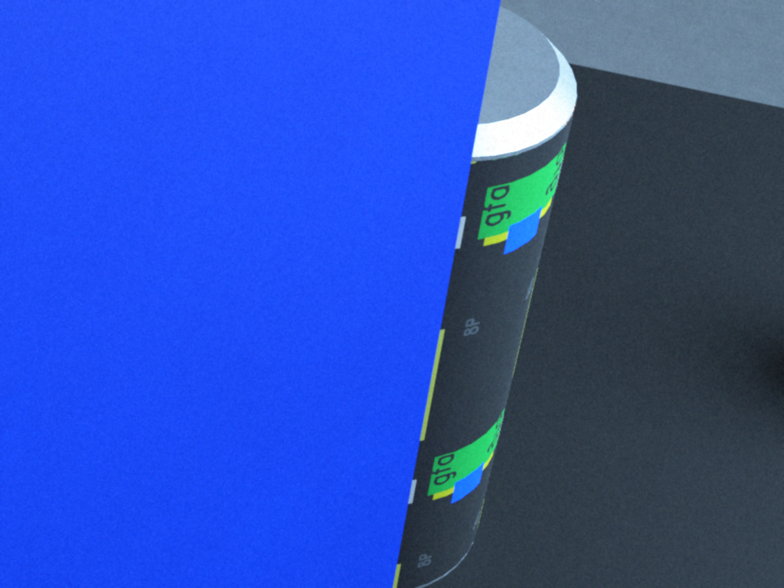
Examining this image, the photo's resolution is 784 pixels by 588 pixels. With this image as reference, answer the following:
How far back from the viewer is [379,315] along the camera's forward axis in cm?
24.5

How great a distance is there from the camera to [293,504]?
0.843 ft

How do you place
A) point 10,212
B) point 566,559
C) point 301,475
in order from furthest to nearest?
point 566,559
point 301,475
point 10,212

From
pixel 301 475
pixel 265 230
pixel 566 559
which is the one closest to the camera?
pixel 265 230

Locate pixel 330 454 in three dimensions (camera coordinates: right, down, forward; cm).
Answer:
(-1.0, 2.5, 25.7)

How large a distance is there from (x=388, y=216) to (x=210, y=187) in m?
0.043

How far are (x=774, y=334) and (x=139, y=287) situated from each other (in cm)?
30.0

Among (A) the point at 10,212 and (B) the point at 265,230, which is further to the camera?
(B) the point at 265,230

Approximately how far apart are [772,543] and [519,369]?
0.081 m

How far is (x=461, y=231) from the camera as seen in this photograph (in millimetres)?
299

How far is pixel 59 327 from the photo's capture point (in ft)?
0.609

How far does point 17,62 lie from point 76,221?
2.5 centimetres

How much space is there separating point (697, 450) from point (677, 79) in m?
1.400

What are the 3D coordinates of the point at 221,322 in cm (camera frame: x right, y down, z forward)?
(-2.2, 0.4, 21.2)

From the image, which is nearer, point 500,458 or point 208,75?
point 208,75

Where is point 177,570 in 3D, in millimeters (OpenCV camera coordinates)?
(-32, 41, 239)

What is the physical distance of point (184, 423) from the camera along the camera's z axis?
0.716 feet

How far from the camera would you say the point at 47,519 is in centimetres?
20.5

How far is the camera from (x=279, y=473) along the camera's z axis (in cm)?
24.8

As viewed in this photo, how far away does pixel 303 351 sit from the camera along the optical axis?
233mm

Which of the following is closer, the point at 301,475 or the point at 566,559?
the point at 301,475

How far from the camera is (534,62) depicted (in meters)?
0.305

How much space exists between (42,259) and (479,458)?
0.190 metres
